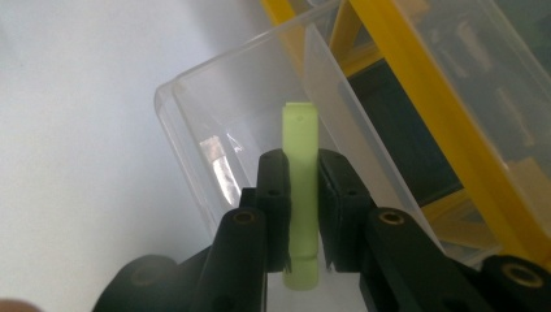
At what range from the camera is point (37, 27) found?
0.806 feet

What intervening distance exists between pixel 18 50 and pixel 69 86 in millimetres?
60

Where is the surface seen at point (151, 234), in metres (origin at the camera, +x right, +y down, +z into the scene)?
(-0.094, 0.060, 0.214)

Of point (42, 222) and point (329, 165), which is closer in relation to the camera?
point (329, 165)

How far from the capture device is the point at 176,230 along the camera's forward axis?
0.701ft

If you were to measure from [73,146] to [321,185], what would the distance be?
0.752 feet

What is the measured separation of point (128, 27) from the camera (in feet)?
0.789

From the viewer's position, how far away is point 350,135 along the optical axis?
0.654 ft

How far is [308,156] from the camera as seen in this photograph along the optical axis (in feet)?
0.290

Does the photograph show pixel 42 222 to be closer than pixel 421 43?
No

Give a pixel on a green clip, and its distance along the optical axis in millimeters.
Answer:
[300, 195], 91 millimeters

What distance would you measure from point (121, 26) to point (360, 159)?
8.96 inches

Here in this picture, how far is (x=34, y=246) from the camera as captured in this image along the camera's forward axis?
0.219m

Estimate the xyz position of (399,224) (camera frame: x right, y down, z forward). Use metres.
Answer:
(0.030, 0.016, 0.067)

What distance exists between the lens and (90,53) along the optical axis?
0.239m

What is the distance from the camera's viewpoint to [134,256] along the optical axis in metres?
0.213

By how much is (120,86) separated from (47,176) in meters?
0.093

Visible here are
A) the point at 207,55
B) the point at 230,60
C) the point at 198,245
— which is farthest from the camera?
the point at 207,55
